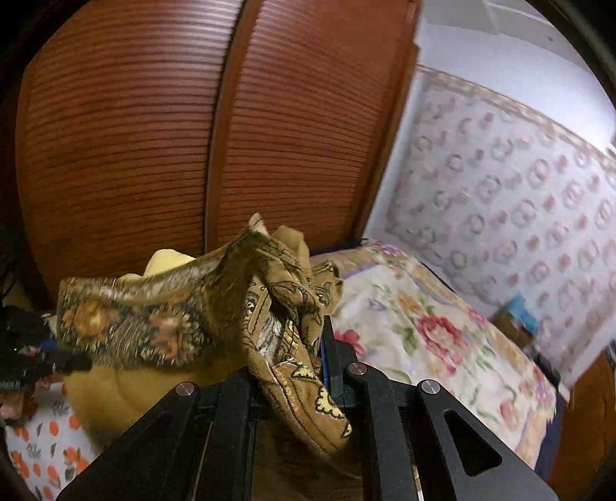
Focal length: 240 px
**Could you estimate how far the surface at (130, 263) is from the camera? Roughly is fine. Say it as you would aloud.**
sixty-eight centimetres

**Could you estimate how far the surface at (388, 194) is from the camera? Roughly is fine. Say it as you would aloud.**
one hundred eighty-five centimetres

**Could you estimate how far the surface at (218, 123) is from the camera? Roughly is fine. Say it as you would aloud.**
sixty-one centimetres

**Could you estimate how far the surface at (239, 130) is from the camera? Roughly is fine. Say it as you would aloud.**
sixty-five centimetres

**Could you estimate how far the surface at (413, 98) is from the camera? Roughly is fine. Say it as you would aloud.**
one hundred forty-five centimetres

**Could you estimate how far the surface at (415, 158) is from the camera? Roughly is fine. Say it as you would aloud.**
one hundred fifty-nine centimetres

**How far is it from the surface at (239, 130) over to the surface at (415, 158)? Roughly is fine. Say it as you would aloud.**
one hundred forty-seven centimetres

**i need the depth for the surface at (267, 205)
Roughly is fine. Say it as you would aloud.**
ninety centimetres

